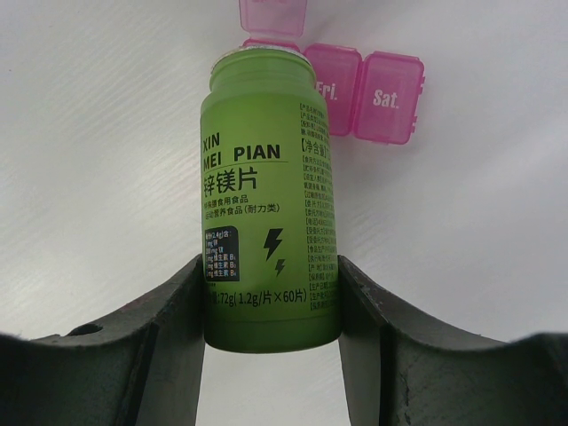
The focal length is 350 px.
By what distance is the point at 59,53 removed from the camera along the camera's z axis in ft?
0.60

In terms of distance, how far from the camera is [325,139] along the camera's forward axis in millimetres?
125

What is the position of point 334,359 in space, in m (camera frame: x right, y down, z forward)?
(0.031, 0.088, 0.212)

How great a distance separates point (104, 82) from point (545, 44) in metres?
0.23

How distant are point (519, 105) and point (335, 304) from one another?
0.494 feet

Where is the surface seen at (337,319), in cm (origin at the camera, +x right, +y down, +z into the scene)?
(1.8, 3.5, 11.7)

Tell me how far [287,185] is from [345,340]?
0.188 feet

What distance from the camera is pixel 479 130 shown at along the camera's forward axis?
0.18m

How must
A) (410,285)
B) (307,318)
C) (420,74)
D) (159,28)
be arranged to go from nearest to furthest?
(307,318) < (420,74) < (159,28) < (410,285)

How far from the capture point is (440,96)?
0.588 ft

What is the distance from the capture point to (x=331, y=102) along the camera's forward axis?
16.0 cm

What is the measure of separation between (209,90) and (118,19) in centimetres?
5.8

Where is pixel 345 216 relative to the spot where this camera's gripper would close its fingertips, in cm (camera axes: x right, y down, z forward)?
(3.8, -2.0, 4.5)

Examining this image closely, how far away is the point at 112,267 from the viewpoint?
0.21 m

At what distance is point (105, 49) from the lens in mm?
181

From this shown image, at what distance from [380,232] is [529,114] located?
9.8cm

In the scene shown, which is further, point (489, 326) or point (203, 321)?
point (489, 326)

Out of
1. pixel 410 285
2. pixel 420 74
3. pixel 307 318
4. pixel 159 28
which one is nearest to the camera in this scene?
pixel 307 318

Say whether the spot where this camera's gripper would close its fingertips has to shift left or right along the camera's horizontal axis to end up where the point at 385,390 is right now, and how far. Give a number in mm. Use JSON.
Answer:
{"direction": "right", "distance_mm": 26}

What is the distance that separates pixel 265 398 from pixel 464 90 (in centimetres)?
21.3

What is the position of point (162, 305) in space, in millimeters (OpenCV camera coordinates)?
(-32, 23, 90)

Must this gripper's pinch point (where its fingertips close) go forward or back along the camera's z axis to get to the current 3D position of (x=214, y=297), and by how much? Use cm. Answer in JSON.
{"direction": "back", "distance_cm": 3.8}

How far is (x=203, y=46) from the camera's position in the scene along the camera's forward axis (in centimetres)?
17.9

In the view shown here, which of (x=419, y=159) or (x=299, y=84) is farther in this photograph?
(x=419, y=159)

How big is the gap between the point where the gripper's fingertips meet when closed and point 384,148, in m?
0.09

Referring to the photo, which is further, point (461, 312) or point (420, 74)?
point (461, 312)

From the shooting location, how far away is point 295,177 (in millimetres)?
111
